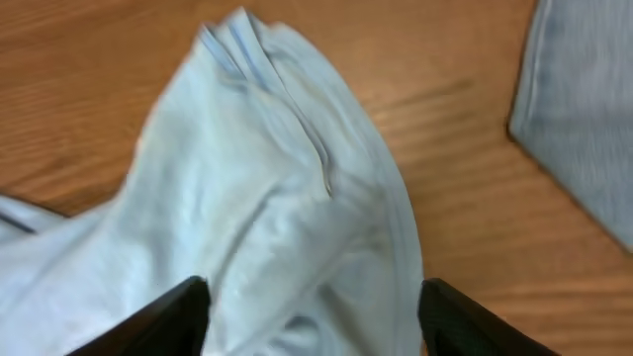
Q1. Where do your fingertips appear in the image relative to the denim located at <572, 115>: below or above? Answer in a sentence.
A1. In the image, the fingertips are below the denim located at <572, 115>.

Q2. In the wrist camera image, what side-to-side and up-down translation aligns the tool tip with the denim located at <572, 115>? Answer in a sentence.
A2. Correction is 134 mm right and 32 mm up.

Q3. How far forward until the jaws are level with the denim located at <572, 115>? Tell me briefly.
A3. 93 mm forward.

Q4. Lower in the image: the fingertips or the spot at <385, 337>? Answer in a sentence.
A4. The spot at <385, 337> is lower in the image.

